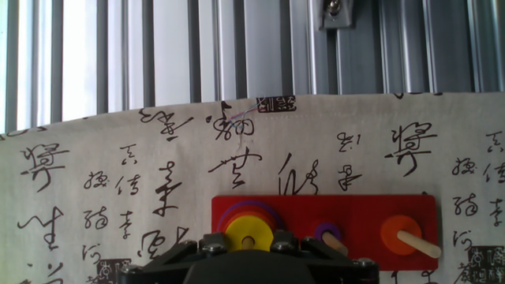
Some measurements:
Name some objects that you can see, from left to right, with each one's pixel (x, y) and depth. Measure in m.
- orange ring: [270, 222], 0.270 m
- purple ring: [323, 227], 0.277 m
- red wooden peg board: [359, 219], 0.287 m
- orange ring: [390, 228], 0.281 m

